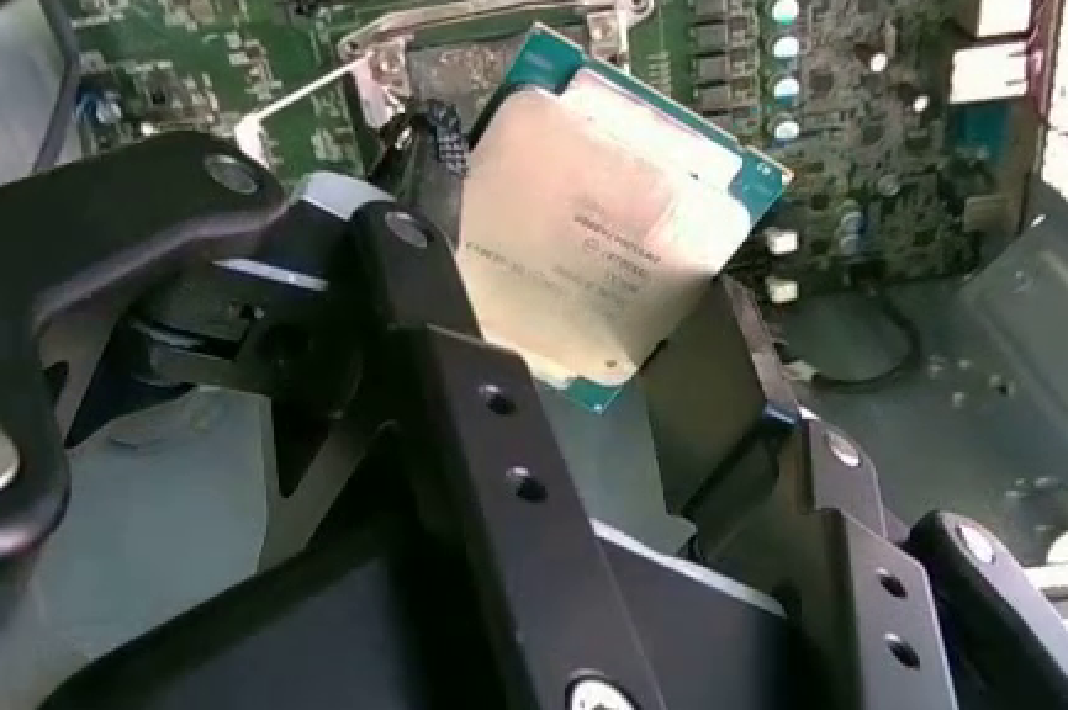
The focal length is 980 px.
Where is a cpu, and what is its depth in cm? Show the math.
Location: (617, 213)
Edges: (469, 156), (700, 294)
Apparent size = √((700 - 469)² + (294 - 156)²) = 269 px
Actual size ≈ 4.3 cm
Depth = focal length × actual size / apparent size = 980 × 4.3 / 269 = 15.7 cm
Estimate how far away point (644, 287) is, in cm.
15.6
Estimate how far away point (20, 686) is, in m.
0.064
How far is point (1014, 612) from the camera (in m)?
0.105
